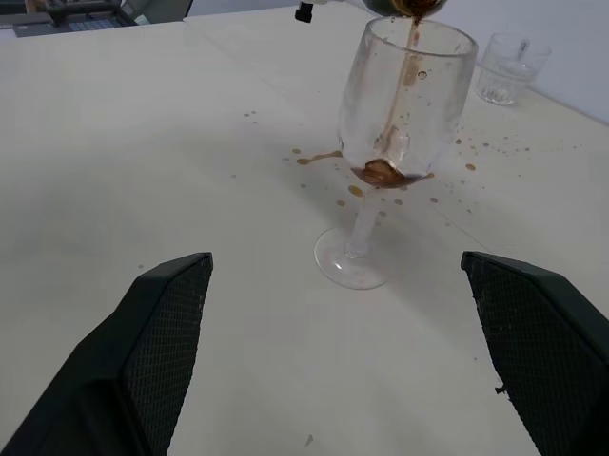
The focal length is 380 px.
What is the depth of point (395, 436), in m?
0.216
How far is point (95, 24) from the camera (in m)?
0.945
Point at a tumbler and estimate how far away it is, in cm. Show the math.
Position in the image: (512, 68)
Endpoints: (491, 102), (524, 37)
Span in the image = √((524 - 491)² + (102 - 37)²) = 73 px
Actual span ≈ 10.6 cm
Distance from the camera = focal length × actual span / span in the image = 380 × 10.6 / 73 = 55.2 cm
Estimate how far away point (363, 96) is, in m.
0.201
